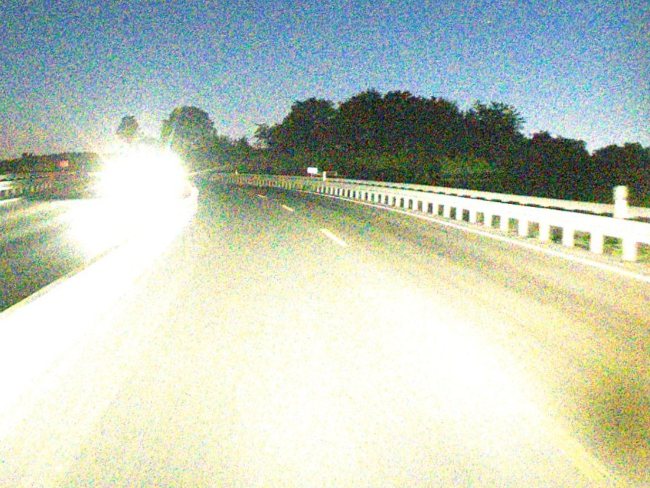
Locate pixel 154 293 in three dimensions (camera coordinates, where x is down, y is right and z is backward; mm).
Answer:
(548, -2000, -14488)

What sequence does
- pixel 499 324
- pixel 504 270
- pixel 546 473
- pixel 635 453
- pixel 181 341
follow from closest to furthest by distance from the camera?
pixel 546 473 < pixel 635 453 < pixel 181 341 < pixel 499 324 < pixel 504 270

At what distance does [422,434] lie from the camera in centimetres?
716

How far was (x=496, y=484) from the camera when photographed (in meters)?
6.12

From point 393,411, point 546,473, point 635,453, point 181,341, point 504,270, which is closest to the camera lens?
point 546,473

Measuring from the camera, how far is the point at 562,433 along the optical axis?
7.23m

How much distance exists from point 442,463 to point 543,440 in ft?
2.90

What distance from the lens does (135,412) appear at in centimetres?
768

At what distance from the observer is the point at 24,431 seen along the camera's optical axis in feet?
23.1

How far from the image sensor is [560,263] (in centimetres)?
1978

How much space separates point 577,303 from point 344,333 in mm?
3987

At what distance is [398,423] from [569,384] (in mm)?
1913

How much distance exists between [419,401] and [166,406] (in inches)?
63.9

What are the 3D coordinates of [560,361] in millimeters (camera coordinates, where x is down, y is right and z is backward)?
(881, 1859, -9893)

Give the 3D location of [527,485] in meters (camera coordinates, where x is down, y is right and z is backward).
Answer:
(1.11, 0.99, -6.12)

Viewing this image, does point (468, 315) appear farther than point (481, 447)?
Yes

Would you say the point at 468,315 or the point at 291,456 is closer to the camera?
the point at 291,456

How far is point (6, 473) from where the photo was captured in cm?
621

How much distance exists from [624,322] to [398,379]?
422 cm

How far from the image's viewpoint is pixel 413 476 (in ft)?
20.3

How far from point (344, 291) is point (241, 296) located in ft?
4.67

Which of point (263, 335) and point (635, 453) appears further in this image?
point (263, 335)

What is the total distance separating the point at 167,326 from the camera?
11621 millimetres
